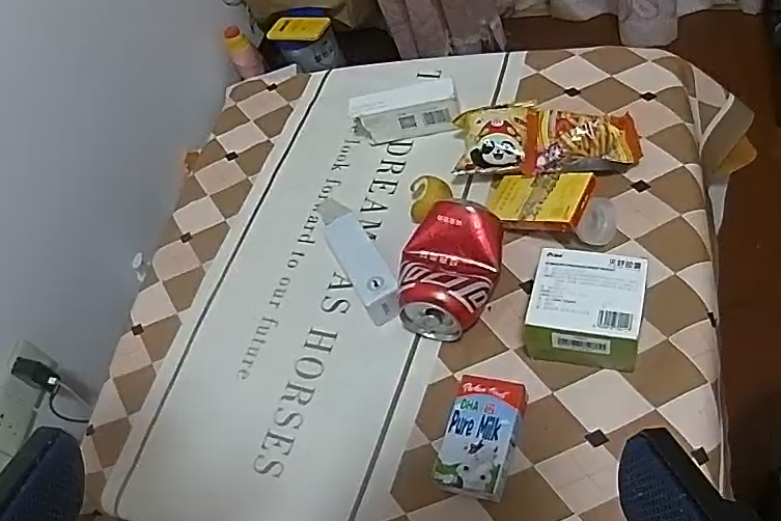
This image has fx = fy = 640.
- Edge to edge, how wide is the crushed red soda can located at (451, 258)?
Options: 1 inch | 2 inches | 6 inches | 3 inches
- 3 inches
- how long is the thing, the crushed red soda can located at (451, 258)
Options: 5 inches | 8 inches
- 5 inches
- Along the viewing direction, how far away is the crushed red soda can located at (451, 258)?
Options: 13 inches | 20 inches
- 20 inches
